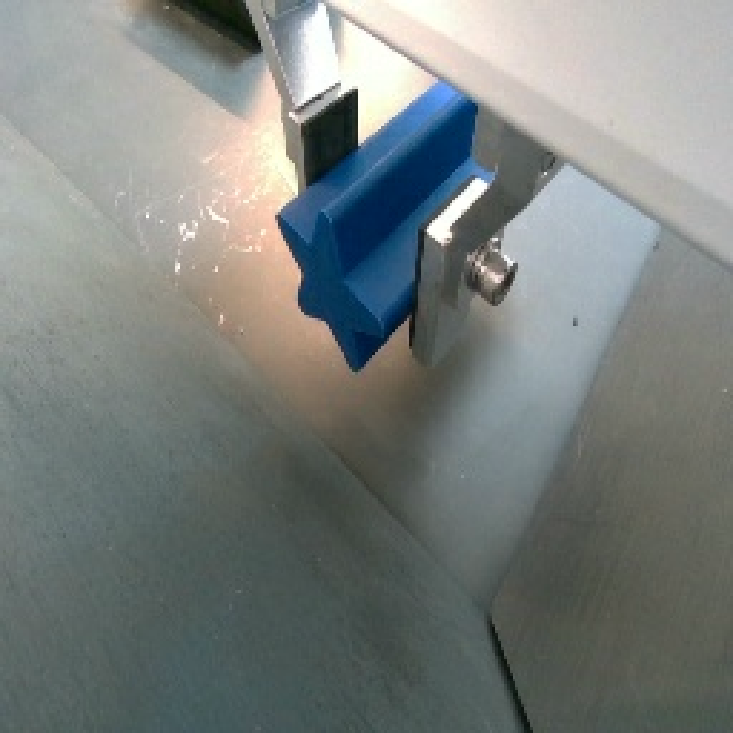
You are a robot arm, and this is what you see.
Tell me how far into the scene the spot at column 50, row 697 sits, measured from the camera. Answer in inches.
I'd say 2.3 in.

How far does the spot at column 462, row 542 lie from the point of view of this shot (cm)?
Close to 15.1 cm.

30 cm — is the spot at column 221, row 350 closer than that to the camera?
yes

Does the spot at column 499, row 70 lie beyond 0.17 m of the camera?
no

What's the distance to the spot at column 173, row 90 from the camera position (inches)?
It's about 10.7 in away.

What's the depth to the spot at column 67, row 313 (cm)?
12.7 cm.

